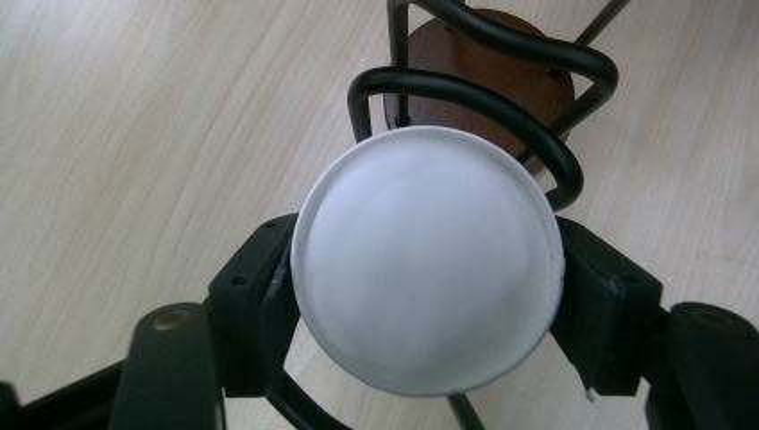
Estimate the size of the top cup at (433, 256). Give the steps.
True size: about 5.5 cm
Edge pixels: (305, 321), (547, 200)
Size in the image = sqrt((547 - 305)^2 + (321 - 200)^2) = 271 px
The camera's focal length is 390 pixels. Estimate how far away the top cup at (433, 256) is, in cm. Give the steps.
Distance from the camera = focal length * true size / size in the image = 390 * 5.5 / 271 = 7.9 cm
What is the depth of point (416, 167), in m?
0.080
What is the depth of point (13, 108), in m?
0.234
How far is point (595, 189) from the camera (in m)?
0.220
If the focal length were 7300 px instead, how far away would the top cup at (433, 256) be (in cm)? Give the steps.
Distance from the camera = focal length * true size / size in the image = 7300 * 5.5 / 271 = 148.2 cm
